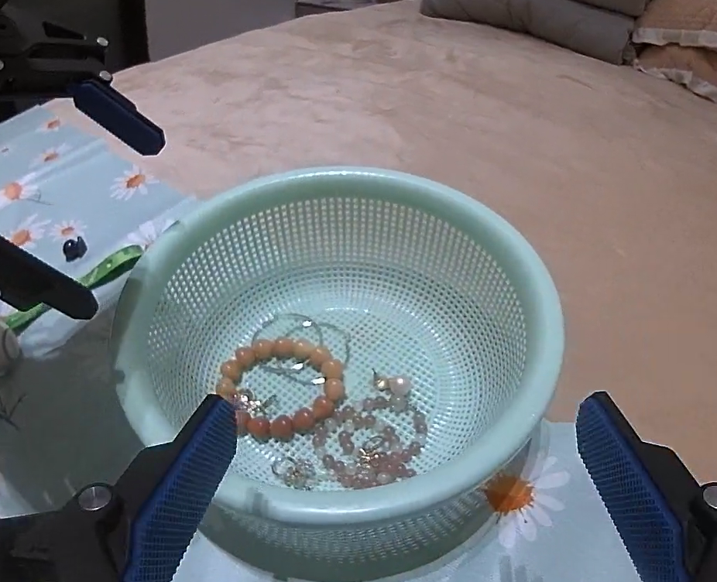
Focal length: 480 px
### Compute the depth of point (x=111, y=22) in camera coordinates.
1470 mm

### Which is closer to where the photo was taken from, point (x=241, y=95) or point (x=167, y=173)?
point (x=167, y=173)

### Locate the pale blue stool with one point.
There isn't a pale blue stool in this view.

